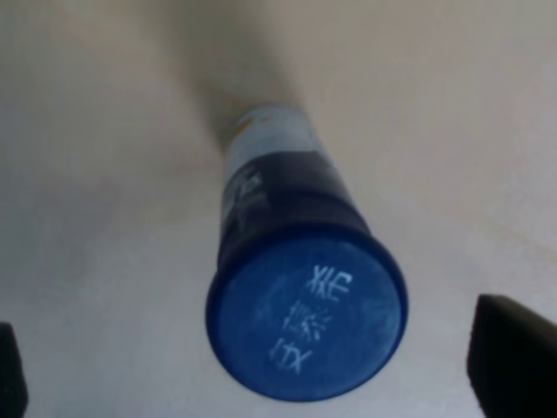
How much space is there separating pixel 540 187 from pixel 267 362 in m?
0.246

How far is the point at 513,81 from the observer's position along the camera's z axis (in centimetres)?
29.4

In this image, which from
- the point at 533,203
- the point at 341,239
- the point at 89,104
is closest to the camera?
the point at 341,239

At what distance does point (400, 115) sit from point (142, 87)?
13.9cm

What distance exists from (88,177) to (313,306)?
20.0 cm

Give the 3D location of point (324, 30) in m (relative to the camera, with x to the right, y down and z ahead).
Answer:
(0.021, -0.097, 0.276)

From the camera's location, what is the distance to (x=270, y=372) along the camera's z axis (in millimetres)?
138

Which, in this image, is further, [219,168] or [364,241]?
[219,168]

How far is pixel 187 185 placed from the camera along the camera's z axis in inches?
11.73

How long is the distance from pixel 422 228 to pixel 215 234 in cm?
12.4

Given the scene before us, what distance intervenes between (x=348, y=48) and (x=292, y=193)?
0.512 feet

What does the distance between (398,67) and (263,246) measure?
19.2 cm

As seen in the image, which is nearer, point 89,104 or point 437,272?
point 89,104

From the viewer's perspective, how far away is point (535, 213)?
32.4 centimetres

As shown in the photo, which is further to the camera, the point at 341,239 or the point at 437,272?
the point at 437,272

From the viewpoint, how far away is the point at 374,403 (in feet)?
1.193

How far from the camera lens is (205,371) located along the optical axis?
34.3cm

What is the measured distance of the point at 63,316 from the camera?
32.0 centimetres

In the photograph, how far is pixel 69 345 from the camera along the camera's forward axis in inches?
12.86

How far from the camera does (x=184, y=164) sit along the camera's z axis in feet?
0.964

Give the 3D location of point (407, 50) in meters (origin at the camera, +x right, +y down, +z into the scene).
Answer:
(0.065, -0.090, 0.283)

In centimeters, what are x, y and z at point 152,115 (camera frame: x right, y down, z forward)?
(-6.9, -5.5, 28.3)

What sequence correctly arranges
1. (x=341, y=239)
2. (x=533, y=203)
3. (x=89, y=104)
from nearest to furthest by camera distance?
(x=341, y=239) → (x=89, y=104) → (x=533, y=203)
